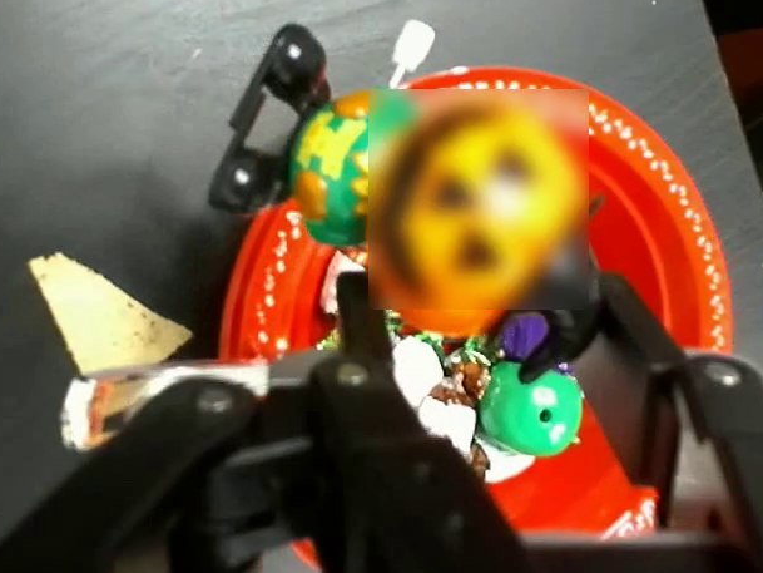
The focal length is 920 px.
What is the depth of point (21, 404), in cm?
30.0
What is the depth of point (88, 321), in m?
0.303
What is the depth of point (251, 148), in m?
0.181
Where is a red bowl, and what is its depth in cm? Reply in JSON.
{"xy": [650, 233], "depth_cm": 31.1}
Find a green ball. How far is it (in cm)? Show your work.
Pixel: (529, 411)
Opposite edges: (480, 400), (579, 420)
Span in pixels = sqrt((579 - 480)**2 + (420 - 400)**2) = 101 px
True span ~ 3.3 cm
Depth = focal length * true span / span in pixels = 920 * 3.3 / 101 = 30.1 cm
